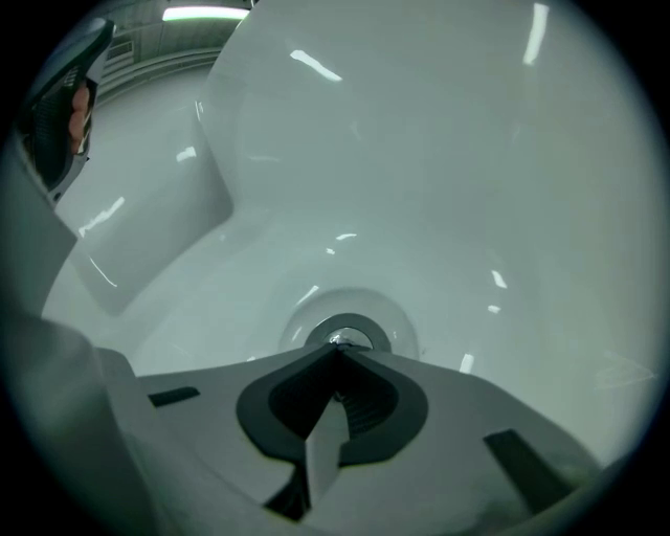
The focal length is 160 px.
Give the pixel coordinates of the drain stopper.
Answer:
(354, 333)

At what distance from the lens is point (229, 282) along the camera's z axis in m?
0.38

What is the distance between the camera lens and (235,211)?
444 mm

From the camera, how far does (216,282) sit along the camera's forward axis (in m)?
0.37
